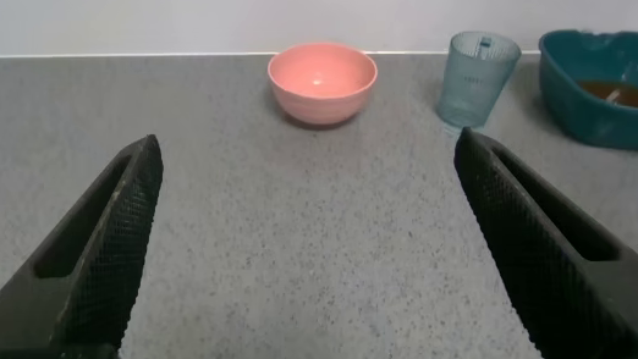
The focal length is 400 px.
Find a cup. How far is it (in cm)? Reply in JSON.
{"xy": [478, 77], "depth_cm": 49.9}
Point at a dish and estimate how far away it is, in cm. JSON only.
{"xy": [617, 88], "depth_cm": 59.5}
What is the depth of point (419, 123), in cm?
56.3
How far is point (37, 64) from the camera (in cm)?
72.3
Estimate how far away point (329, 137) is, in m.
0.55
